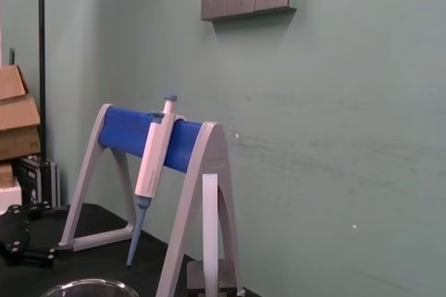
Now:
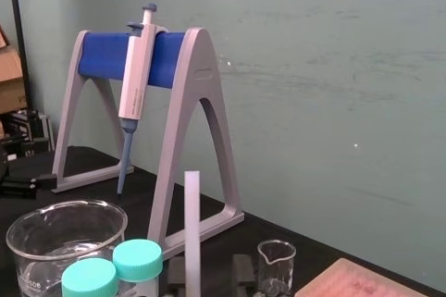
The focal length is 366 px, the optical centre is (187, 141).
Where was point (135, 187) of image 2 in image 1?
[143, 254]
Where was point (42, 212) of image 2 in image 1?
[61, 288]
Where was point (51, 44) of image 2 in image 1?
[68, 97]
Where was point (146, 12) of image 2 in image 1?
[167, 102]
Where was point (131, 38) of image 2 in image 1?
[152, 124]
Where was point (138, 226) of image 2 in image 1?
[143, 296]
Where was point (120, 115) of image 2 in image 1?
[136, 192]
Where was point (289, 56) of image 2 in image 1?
[294, 136]
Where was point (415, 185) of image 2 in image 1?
[412, 272]
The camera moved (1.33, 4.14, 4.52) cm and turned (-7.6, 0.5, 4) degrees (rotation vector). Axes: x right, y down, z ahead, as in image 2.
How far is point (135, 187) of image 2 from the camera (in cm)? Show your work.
Same point in image 1: (143, 254)
Lens distortion: small
Without the rotation = (143, 254) rotated by (7.6, -0.5, -4) degrees = (147, 206)
Parallax in y = 206 − 187 = 19 px
Pixels from centre = 206 − 141 = 65 px
Depth = (focal length × move down − pixels from centre × move ahead) / parallax = (366 × 4.14 − 65 × 4.52) / 19 = (1515.24 − 293.8) / 19 = 1221.44 / 19 = 64.3 cm
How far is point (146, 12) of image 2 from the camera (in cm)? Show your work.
Same point in image 1: (167, 102)
Lens distortion: small
Without the rotation = (167, 102) rotated by (7.6, -0.5, -4) degrees = (159, 54)
Parallax in y = 54 − 12 = 42 px
Pixels from centre = 54 − 141 = -87 px
Depth = (focal length × move down − pixels from centre × move ahead) / parallax = (366 × 4.14 − (-87) × 4.52) / 42 = (1515.24 − (-393.24)) / 42 = 1908.48 / 42 = 45.4 cm
